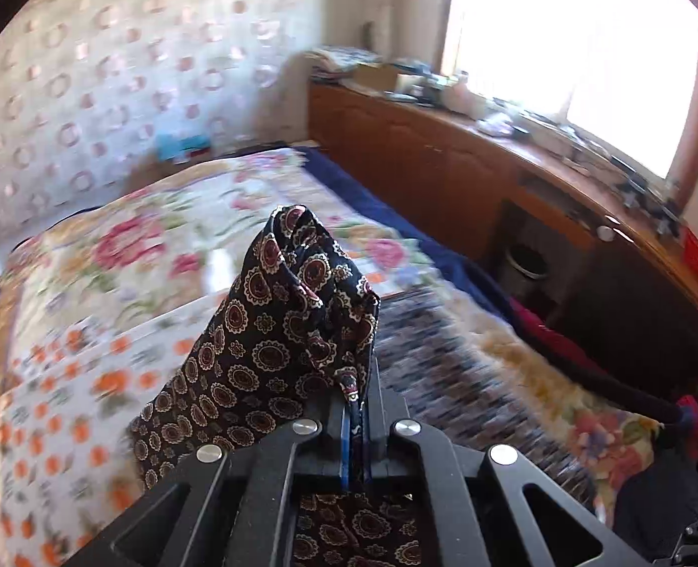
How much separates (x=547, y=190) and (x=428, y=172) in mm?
554

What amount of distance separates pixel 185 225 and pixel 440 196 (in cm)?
107.0

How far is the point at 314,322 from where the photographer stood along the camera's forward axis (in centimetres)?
9.6

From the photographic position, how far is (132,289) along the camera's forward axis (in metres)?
0.636

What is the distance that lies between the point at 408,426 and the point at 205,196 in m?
1.075

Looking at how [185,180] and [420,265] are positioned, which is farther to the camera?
[185,180]

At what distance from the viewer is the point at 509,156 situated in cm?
101.0

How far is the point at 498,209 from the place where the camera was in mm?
1141

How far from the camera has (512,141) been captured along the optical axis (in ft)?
3.570

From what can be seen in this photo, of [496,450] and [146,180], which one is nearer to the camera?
[496,450]

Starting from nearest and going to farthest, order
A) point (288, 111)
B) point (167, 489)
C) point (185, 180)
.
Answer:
point (167, 489) → point (185, 180) → point (288, 111)

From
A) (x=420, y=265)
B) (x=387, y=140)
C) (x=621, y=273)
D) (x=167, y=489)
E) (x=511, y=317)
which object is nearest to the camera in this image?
(x=167, y=489)

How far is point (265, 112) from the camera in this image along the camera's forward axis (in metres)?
1.651

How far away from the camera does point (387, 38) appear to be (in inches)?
55.94

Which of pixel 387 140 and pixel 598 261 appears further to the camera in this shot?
pixel 387 140

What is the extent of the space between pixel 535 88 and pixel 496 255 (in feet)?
2.939

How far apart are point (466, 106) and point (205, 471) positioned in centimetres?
162.7

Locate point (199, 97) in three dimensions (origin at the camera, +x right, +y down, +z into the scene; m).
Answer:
(-0.849, -1.057, 1.373)

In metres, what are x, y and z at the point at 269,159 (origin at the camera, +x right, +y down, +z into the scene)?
(-0.336, -0.520, 1.201)

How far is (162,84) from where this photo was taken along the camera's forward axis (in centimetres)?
119.9

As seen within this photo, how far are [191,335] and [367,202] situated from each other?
82.2cm

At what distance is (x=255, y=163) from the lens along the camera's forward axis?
3.818 ft

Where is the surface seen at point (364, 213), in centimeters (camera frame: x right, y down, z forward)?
(4.9, -21.9, 95.7)
